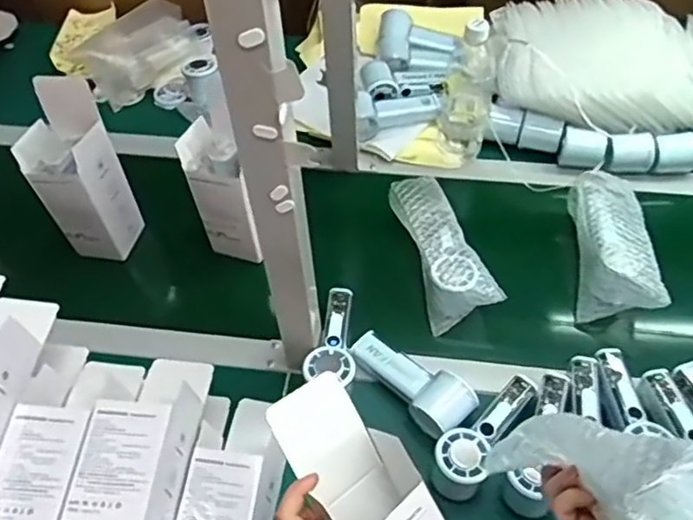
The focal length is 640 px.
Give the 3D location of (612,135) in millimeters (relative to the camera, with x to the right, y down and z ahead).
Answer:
(375, -175, 902)

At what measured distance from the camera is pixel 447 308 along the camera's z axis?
2.599ft

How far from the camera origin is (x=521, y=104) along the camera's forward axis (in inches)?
36.95

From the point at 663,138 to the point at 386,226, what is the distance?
0.410 metres

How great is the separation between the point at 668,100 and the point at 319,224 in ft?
1.783

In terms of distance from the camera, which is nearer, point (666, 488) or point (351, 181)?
point (666, 488)

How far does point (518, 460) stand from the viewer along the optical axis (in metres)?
0.481

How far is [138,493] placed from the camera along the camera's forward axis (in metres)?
0.559

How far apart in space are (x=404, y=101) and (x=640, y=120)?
0.343 m

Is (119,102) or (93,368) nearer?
(93,368)

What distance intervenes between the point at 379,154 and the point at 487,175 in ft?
0.542

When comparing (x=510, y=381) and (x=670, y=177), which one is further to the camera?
(x=670, y=177)

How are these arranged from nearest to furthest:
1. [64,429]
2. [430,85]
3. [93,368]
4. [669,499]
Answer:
[669,499], [64,429], [93,368], [430,85]

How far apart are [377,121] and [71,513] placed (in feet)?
2.208

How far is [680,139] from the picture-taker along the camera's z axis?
897 millimetres

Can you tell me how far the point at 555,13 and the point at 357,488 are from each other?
80.8 centimetres

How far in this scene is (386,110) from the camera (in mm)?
991

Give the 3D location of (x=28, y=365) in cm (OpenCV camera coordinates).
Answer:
(-31.0, 10.3, 62.4)

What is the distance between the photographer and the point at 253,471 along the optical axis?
635 mm

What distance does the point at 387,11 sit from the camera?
107.5 cm

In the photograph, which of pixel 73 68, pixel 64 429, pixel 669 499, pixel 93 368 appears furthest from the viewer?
pixel 73 68

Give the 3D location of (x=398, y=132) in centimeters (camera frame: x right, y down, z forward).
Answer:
(8.3, -20.3, 101.8)

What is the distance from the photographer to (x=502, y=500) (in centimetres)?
66.1
